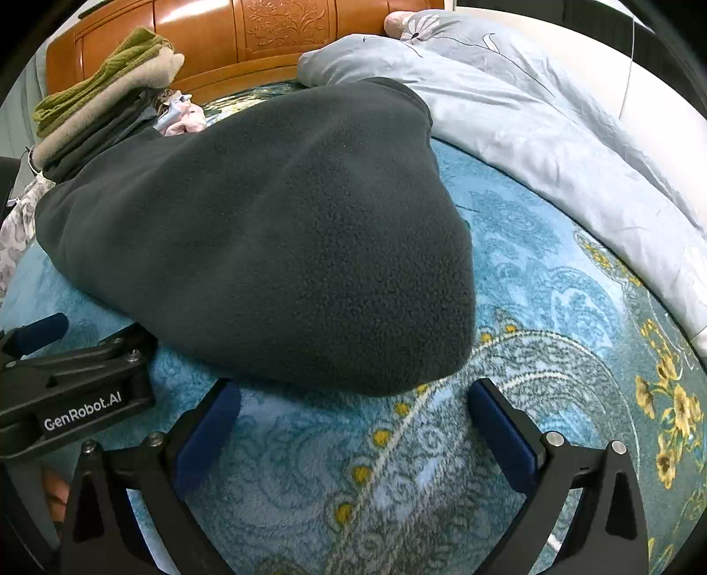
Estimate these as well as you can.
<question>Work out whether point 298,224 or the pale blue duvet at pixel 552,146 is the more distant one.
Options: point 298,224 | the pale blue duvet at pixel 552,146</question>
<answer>the pale blue duvet at pixel 552,146</answer>
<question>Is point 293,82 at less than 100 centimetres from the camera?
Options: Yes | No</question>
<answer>Yes</answer>
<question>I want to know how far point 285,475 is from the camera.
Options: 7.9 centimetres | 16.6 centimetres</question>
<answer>7.9 centimetres</answer>
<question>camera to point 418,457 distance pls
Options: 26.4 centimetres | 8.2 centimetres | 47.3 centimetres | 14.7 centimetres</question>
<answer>8.2 centimetres</answer>
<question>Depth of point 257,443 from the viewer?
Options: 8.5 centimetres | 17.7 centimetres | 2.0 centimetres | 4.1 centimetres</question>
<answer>8.5 centimetres</answer>
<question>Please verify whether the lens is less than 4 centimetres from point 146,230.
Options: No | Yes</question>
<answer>No</answer>
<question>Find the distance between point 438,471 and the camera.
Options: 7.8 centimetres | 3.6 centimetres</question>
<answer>7.8 centimetres</answer>
